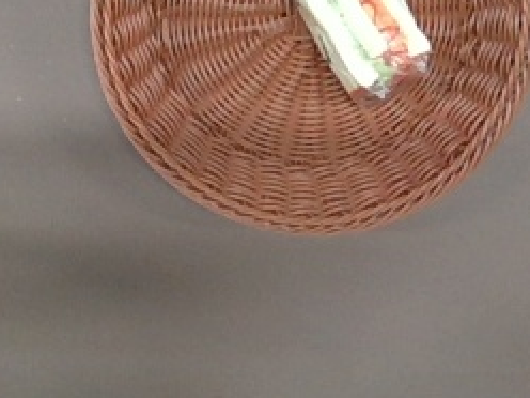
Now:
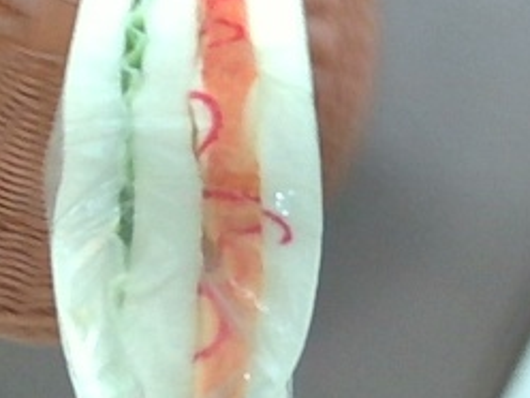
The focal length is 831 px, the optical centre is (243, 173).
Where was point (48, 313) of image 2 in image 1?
[371, 206]
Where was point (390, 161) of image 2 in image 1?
out of view
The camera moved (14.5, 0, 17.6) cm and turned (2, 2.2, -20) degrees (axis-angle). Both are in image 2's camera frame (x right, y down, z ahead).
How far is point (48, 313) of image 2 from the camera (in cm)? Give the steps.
Same point in image 1: (371, 206)
Lens distortion: small
With the camera's turn undone = (371, 206) rotated by (-2, -2.2, 20) degrees = (316, 271)
Shift in x = 316 - 48 = 268 px
Pixels from centre = 316 - 243 = 73 px
Depth = (focal length × move right - pixels from centre × move ahead) / shift = (831 × 14.5 - 73 × 17.6) / 268 = (12049.5 - 1284.8) / 268 = 10764.7 / 268 = 40.2 cm
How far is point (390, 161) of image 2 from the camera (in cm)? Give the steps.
Same point in image 1: out of view, so can't triangulate
Estimated depth ≈ 41.5 cm
